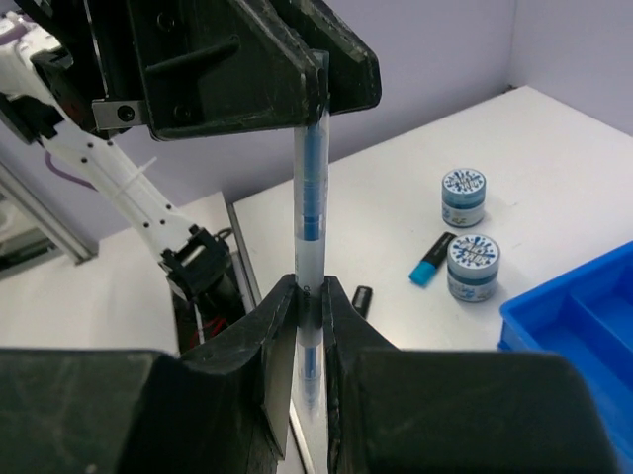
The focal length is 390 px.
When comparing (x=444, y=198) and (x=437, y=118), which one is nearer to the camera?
(x=444, y=198)

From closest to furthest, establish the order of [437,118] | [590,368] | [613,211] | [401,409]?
[401,409], [590,368], [613,211], [437,118]

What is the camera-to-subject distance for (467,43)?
0.813 metres

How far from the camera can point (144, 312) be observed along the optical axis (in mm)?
633

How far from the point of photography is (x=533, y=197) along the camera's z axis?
2.051 ft

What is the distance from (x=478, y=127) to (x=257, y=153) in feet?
1.489

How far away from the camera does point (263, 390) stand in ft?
0.243

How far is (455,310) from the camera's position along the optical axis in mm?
517

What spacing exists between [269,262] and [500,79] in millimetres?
695

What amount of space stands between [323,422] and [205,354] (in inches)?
16.95

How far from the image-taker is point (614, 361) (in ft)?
1.340

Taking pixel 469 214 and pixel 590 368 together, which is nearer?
pixel 590 368

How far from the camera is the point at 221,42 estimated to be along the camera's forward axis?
11.8 centimetres

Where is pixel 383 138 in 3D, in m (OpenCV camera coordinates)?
(0.132, -0.217, 0.880)

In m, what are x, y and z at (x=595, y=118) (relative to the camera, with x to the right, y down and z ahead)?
(0.512, -0.220, 0.725)

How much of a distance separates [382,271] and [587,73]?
21.35 inches

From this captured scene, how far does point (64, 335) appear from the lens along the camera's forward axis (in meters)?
0.637
